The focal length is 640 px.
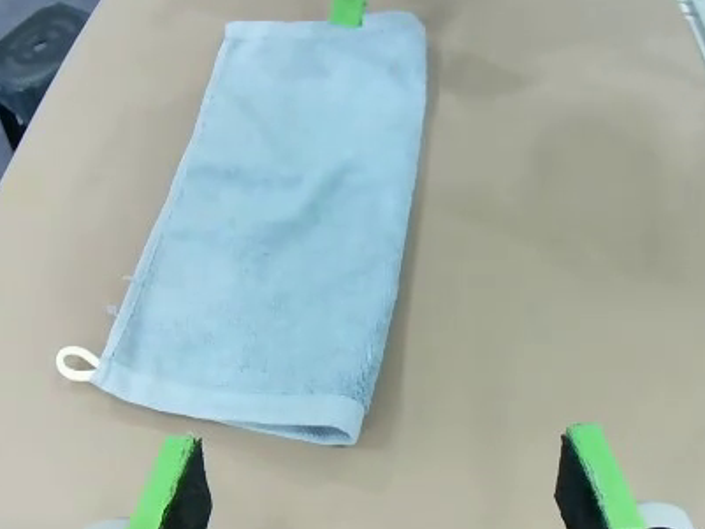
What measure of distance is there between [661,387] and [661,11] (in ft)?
1.34

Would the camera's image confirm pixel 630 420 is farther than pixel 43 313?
No

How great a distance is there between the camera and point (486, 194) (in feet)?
1.43

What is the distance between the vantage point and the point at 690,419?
345 millimetres

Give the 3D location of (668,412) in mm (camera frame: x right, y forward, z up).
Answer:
(193, 348, -90)

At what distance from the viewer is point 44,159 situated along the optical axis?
466mm

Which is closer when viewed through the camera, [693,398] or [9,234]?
[693,398]

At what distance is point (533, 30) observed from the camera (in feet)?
1.75

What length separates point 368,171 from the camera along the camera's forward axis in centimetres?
44.4

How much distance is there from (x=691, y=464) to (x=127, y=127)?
47.0 cm

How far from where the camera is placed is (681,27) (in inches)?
21.44

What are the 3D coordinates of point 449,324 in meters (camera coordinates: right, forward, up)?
(0.059, 0.384, -0.036)

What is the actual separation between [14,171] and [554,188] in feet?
1.37

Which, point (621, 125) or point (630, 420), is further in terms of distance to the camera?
point (621, 125)

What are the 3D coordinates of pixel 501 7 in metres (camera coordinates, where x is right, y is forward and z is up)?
(0.138, 0.552, 0.241)

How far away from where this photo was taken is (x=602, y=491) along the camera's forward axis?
10.4 cm

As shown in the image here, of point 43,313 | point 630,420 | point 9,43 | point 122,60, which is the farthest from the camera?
point 9,43

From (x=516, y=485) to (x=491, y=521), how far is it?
2.4 centimetres

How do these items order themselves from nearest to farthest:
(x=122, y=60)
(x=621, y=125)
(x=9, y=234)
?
(x=9, y=234) < (x=621, y=125) < (x=122, y=60)

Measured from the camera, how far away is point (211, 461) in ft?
1.12

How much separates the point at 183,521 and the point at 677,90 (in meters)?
0.54

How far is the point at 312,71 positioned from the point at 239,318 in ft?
0.75

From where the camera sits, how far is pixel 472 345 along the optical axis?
0.38 metres
